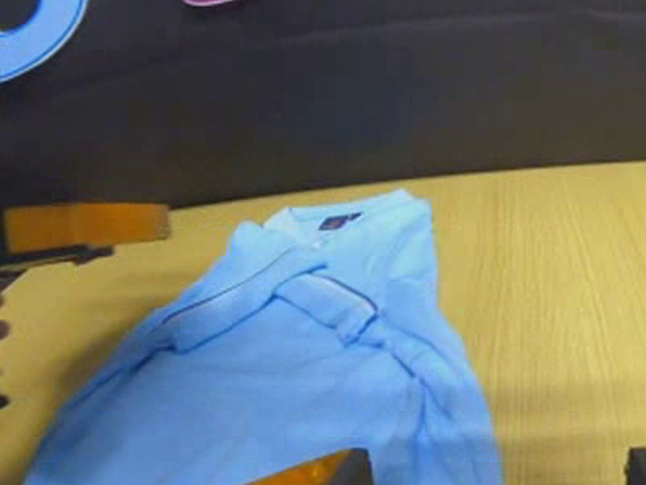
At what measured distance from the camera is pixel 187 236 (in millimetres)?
680

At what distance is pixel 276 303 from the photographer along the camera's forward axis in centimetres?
44.8

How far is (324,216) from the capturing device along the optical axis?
0.579 m

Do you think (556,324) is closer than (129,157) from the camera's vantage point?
Yes

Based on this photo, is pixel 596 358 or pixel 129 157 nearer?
pixel 596 358

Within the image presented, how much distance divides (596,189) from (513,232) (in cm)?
13.4

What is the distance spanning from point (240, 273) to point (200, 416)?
0.670 ft

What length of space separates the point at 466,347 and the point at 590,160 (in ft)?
1.227

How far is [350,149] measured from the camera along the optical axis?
61.1 cm

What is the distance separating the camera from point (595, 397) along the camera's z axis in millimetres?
233

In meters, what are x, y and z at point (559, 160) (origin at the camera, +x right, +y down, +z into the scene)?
(0.284, -0.121, 0.545)

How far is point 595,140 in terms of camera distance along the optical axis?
508 millimetres

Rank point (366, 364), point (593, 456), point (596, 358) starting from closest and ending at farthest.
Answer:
point (593, 456)
point (596, 358)
point (366, 364)

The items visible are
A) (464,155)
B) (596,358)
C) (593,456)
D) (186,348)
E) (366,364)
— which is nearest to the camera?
(593,456)

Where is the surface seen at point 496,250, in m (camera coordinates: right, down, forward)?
(0.153, 0.007, 0.412)

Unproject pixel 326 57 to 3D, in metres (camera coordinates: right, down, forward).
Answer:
(-0.012, -0.231, 0.506)

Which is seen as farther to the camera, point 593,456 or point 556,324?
point 556,324

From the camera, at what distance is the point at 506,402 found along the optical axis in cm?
25.7

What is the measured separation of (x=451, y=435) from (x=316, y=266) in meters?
0.252

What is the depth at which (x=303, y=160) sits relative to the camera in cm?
64.1

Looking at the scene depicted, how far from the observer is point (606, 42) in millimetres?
406

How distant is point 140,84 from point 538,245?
0.533 m

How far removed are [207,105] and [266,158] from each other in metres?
0.123
